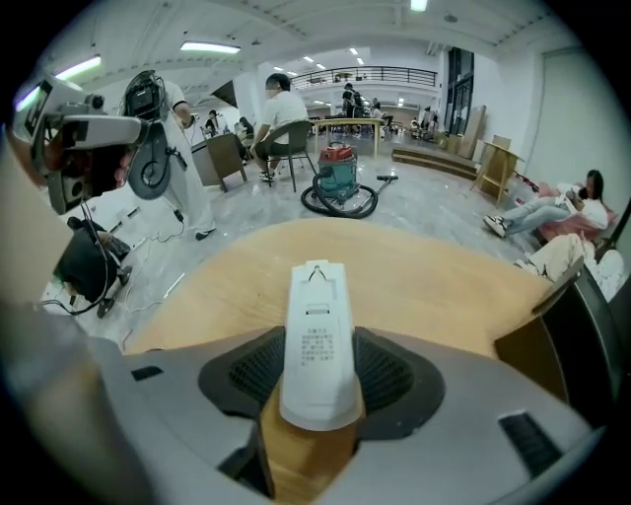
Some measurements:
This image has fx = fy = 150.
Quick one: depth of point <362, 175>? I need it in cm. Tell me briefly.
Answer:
Close to 177.3 centimetres.
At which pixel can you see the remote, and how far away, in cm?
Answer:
<317, 345>, 8.8 centimetres
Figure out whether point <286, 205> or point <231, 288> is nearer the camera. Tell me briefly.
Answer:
Point <231, 288> is closest.
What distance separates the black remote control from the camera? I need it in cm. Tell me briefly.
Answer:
No black remote control in view, so I can't say.
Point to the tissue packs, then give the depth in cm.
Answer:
I can't find the tissue packs in this picture.
